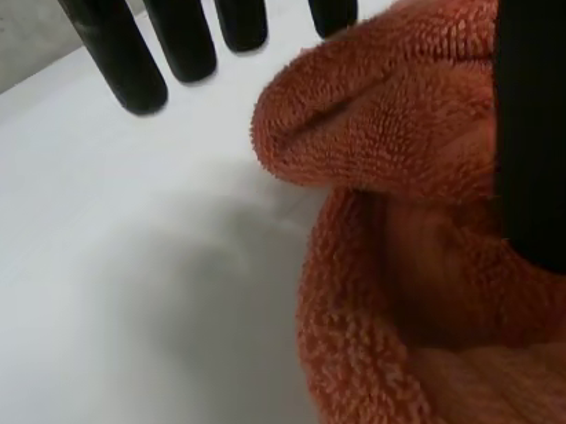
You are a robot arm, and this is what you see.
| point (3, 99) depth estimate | 58.2 centimetres |
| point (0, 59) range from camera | 61.0 centimetres |
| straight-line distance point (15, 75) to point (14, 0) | 8.1 centimetres |
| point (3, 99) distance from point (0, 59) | 6.1 centimetres |
